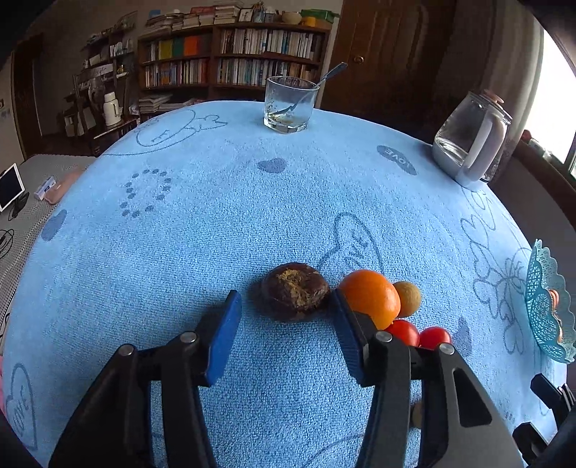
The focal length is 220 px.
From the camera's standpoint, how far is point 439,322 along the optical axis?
0.449 feet

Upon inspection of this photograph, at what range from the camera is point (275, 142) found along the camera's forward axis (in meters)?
0.26

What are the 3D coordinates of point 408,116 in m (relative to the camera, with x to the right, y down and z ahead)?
(1.000, -0.984, 1.402)

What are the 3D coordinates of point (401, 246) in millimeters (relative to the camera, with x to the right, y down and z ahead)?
(106, 8, 181)

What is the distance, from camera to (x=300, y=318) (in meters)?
0.11

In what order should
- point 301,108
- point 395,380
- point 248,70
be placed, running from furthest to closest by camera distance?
point 248,70
point 301,108
point 395,380

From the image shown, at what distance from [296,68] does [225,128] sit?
1.42m

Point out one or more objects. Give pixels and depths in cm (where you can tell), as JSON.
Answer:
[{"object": "glass kettle", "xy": [472, 140]}, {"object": "small tan fruit", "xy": [407, 298], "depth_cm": 12.7}, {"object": "spoon", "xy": [335, 71], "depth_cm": 21.5}, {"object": "dark brown round fruit", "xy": [294, 291], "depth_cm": 11.7}]

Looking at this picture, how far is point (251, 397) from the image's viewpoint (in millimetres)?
93

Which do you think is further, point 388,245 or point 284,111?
point 284,111

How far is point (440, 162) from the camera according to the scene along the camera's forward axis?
1.108 ft

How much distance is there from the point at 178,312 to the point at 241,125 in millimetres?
273

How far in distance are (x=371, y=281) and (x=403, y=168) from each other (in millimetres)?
245

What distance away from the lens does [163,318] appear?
11.0cm

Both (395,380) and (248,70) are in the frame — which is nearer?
(395,380)

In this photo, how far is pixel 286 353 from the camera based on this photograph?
0.11 meters

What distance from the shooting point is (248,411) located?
8.8 centimetres

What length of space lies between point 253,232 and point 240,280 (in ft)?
0.13
